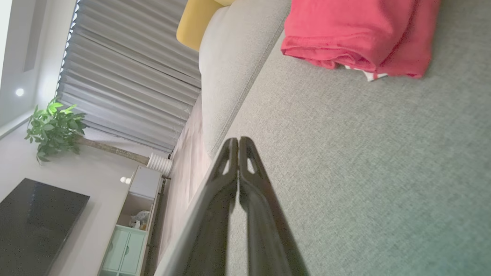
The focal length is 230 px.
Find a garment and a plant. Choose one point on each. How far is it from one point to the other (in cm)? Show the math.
Garment: at (366, 5), depth ≈ 14.7 cm
Plant: at (54, 129), depth ≈ 280.1 cm
Gap across the image ≈ 234.7 cm
Depth gap = 280.1 − 14.7 = 265.4 cm
Total distance = √(gap across the image² + depth gap²) = √(234.7² + 265.4²) = 354.3 cm
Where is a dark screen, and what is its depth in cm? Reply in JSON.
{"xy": [21, 230], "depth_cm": 197.9}
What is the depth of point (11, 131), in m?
2.96
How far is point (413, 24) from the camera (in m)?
0.14
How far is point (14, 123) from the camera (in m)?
3.04
